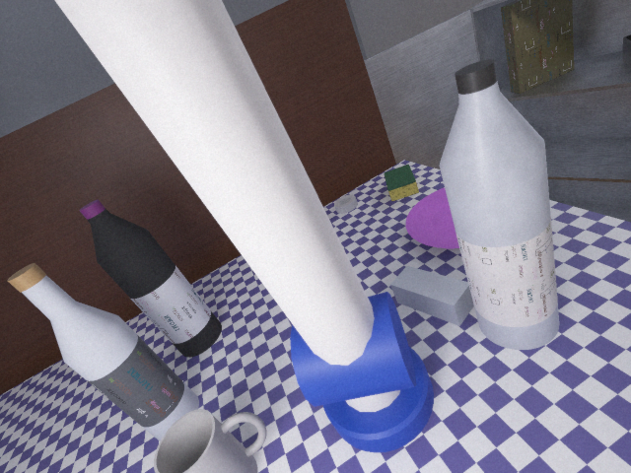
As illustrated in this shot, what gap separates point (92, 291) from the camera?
2.842ft

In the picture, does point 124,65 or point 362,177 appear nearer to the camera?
point 124,65

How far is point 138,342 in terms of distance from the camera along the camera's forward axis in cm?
46.3

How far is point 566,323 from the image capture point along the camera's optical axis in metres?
0.403

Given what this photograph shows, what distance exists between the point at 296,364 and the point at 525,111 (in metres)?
1.577

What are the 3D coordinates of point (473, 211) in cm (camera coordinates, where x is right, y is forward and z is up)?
(14.6, 31.8, 2.3)

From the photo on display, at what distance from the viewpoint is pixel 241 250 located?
0.257 metres

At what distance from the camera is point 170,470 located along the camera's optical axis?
1.222ft

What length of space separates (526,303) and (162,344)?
655mm

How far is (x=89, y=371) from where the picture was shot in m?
0.420

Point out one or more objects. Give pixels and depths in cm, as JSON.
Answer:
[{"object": "bottle", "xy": [501, 213], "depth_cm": 30.6}]

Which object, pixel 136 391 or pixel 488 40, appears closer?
pixel 136 391

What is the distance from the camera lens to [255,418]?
39.2 centimetres

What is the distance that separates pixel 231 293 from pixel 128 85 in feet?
2.032

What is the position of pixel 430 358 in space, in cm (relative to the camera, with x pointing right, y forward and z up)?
(14.6, 43.8, -15.5)

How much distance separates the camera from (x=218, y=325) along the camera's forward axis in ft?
2.159

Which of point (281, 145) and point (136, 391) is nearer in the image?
point (281, 145)

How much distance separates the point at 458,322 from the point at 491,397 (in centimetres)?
10.3
